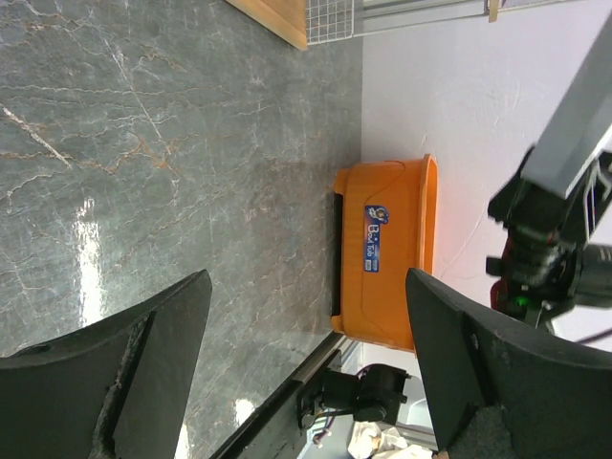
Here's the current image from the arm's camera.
Under 28 centimetres from the camera, the spot at pixel [344, 245]?
Options: Yes | No
-> No
From the camera, how far is the spot at pixel [150, 66]?
Options: 17.4 centimetres | 28.8 centimetres | 79.1 centimetres | 47.8 centimetres
-> 28.8 centimetres
Which sits further from the lens, the spot at pixel [465, 201] or the spot at pixel [130, 435]?
Options: the spot at pixel [465, 201] | the spot at pixel [130, 435]
-> the spot at pixel [465, 201]
From this vantage point, how far off is the spot at pixel [449, 163]?
Options: 169.5 centimetres | 84.3 centimetres
-> 84.3 centimetres
How far away does the spot at pixel [354, 90] sit from the point where this was shot?
Options: 8.9 centimetres | 18.5 centimetres | 79.8 centimetres | 38.4 centimetres
-> 79.8 centimetres
How far is the spot at pixel [432, 115] from me, looking through this camera?
Options: 84.2 centimetres | 250.6 centimetres | 121.1 centimetres | 174.2 centimetres
-> 84.2 centimetres
